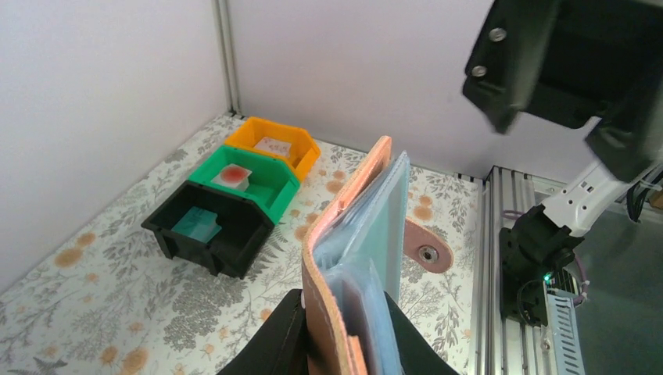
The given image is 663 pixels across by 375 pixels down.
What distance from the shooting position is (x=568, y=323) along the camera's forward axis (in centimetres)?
54.7

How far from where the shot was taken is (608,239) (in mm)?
686

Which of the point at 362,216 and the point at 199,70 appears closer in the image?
the point at 362,216

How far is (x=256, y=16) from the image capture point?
798 millimetres

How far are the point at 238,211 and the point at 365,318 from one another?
22.53 inches

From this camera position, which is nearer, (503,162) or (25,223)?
(25,223)

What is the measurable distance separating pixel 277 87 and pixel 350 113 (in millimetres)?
208

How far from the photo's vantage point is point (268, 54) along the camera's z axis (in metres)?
0.850

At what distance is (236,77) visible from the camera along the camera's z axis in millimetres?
923

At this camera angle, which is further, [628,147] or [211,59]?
[211,59]

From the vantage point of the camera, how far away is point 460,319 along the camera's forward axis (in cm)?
54.4

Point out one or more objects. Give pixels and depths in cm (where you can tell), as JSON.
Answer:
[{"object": "whitish credit card", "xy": [271, 145]}, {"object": "orange bin", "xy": [305, 160], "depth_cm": 74.5}, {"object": "card holder", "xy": [352, 258]}, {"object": "green bin", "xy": [283, 198], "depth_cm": 66.4}, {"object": "black bin", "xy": [254, 250], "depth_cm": 58.0}, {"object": "teal credit card", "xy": [195, 223], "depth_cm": 62.8}]

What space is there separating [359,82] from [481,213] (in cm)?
41.3

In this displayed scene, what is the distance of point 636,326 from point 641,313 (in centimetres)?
3.1

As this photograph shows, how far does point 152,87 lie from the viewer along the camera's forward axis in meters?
0.685

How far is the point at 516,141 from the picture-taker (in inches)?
30.72

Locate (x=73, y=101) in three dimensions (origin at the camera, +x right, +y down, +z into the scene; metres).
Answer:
(-0.420, -0.138, 0.542)

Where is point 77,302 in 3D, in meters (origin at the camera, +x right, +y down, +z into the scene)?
(-0.396, 0.180, 0.519)
